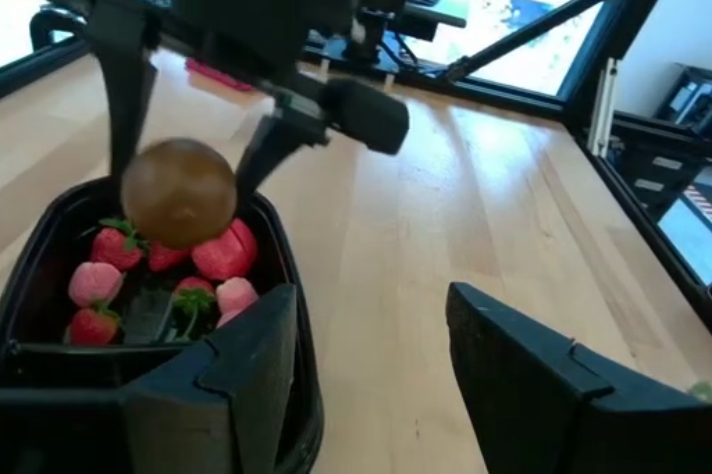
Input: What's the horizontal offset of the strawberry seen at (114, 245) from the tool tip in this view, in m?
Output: 0.15 m to the left
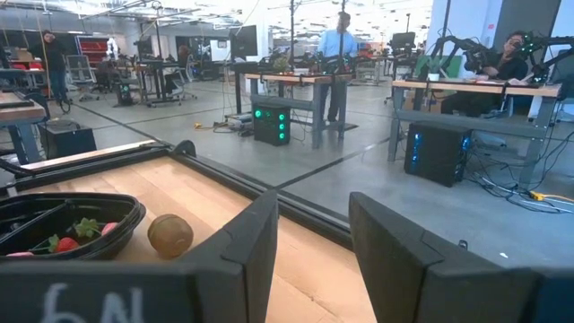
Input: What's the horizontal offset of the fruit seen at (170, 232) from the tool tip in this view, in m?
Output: 0.16 m to the left
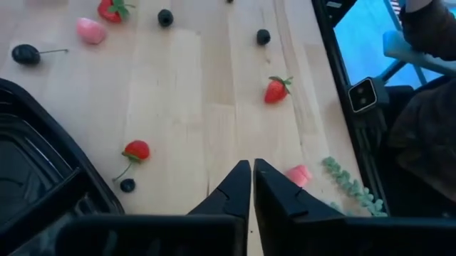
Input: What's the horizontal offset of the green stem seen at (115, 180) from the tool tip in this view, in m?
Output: 0.14 m to the left
